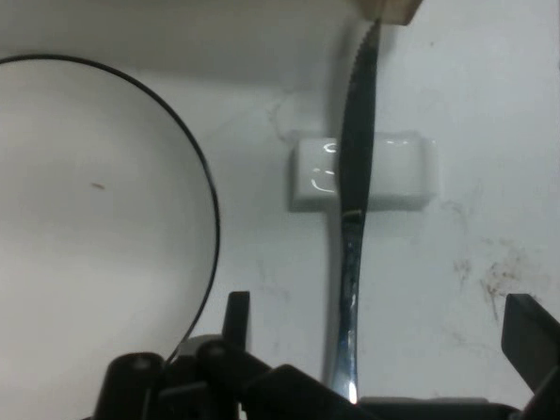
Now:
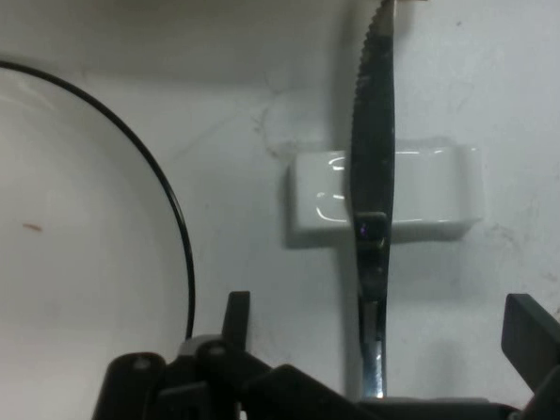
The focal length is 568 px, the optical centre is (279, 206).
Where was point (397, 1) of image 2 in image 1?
[383, 25]
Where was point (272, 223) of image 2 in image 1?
[278, 192]
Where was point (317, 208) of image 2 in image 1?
[313, 181]
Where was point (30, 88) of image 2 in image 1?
[101, 80]
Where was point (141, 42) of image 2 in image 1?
[184, 47]
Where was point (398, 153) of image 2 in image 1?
[376, 142]
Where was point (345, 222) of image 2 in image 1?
[334, 192]
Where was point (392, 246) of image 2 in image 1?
[368, 213]
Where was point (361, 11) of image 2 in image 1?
[356, 31]
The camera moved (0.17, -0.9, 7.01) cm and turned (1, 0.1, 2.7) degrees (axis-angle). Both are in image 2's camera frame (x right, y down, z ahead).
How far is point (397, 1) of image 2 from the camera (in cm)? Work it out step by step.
Match in image 1: (383, 25)
Lens distortion: small
Without the rotation = (383, 25) rotated by (-1, -0.1, -2.7) degrees = (373, 31)
Parallax in y = 31 - 1 = 30 px
Pixels from centre = 31 - 206 = -175 px
Depth = (focal length · move down - pixels from centre · move ahead) / parallax = (568 · (-0.9) - (-175) · 7.01) / 30 = (-511.2 - (-1226.75)) / 30 = 715.55 / 30 = 23.9 cm
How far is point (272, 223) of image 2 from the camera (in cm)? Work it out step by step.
Match in image 1: (278, 192)
Lens distortion: small
Without the rotation = (278, 192) rotated by (-1, -0.1, -2.7) degrees = (277, 202)
Parallax in y = 202 - 223 = -21 px
Pixels from centre = 202 - 206 = -4 px
Depth = (focal length · move down - pixels from centre · move ahead) / parallax = (568 · (-0.9) - (-4) · 7.01) / (-21) = (-511.2 - (-28.04)) / (-21) = -483.16 / (-21) = 23.0 cm
